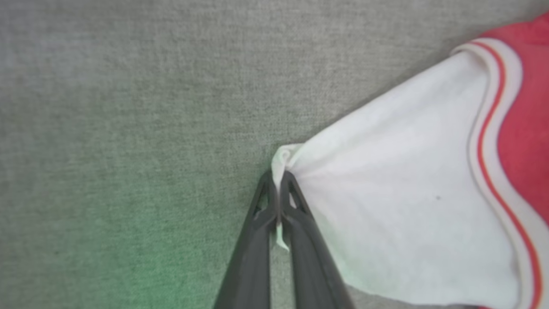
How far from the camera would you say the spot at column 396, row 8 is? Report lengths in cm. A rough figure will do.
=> Roughly 11 cm.
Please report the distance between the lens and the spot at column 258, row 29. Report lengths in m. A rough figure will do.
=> The camera is 0.10 m from the spot at column 258, row 29.
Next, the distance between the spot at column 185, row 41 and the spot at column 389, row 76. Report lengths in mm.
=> My estimate is 97 mm.
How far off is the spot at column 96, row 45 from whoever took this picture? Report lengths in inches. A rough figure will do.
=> Its depth is about 4 in.
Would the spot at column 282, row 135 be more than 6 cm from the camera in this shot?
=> yep
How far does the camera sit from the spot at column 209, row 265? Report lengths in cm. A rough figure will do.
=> About 11 cm.
